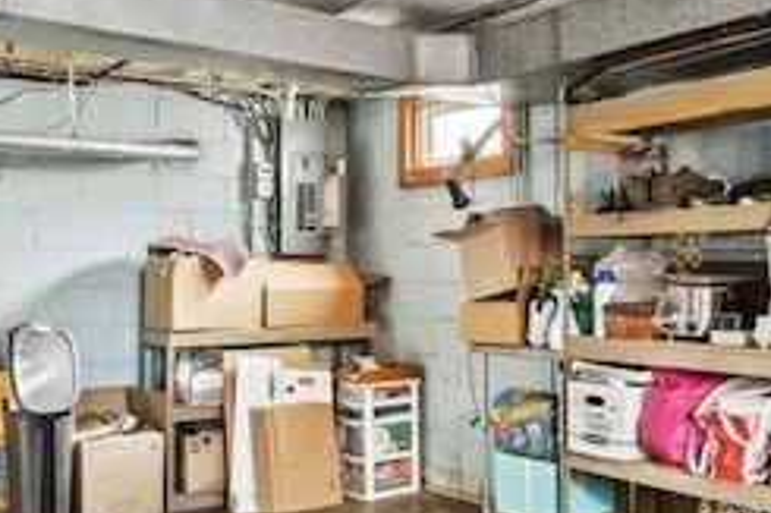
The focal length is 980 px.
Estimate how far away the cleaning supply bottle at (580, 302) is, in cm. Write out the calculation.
Opposite edges: (579, 269), (583, 336)
True span ~ 28.0 cm
Apparent span = sqrt((583 - 579)**2 + (336 - 269)**2) = 67 px
Depth = focal length * true span / apparent span = 980 * 28.0 / 67 = 409.6 cm
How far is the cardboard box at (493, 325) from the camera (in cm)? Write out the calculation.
Opposite edges: (460, 321), (527, 321)
True span ~ 30.8 cm
Apparent span = 527 - 460 = 67 px
Depth = focal length * true span / apparent span = 980 * 30.8 / 67 = 450.5 cm
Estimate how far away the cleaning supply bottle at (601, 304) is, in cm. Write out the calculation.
Opposite edges: (605, 266), (605, 338)
True span ~ 28.5 cm
Apparent span = 338 - 266 = 72 px
Depth = focal length * true span / apparent span = 980 * 28.5 / 72 = 387.9 cm
